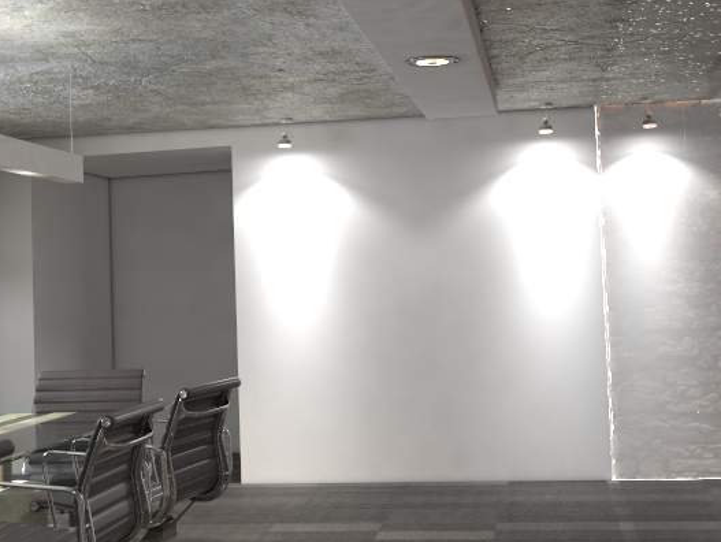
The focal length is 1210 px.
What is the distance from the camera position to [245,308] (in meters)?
7.32

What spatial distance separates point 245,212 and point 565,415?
2.24 meters

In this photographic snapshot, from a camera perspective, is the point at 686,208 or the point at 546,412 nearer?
the point at 686,208

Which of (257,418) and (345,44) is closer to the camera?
(345,44)

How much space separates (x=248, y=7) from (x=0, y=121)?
3010 millimetres

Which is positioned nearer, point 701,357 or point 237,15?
point 701,357

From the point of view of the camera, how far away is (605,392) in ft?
22.9

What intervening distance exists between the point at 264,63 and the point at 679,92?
2.95m

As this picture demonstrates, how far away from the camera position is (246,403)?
7.32 m

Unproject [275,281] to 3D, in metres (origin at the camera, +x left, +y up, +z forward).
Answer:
(0.51, -0.06, 7.29)

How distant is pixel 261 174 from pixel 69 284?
1.70 metres

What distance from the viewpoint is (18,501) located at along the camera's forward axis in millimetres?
4176

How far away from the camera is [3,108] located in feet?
20.8

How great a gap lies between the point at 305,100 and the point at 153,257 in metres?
2.81

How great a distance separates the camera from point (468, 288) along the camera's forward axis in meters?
7.12

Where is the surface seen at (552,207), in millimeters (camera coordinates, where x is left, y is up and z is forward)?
(-1114, 371, 7048)

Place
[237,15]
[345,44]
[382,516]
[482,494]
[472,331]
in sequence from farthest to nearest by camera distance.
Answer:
[472,331] > [482,494] > [382,516] > [345,44] > [237,15]

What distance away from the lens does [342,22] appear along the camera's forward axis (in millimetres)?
4563

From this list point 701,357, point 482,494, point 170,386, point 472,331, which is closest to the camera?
point 701,357

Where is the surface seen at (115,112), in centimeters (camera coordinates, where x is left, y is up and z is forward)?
(134, 87, 662)

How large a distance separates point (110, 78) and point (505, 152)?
2528 mm

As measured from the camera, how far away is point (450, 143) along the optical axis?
7139 millimetres

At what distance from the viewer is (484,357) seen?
23.3 feet
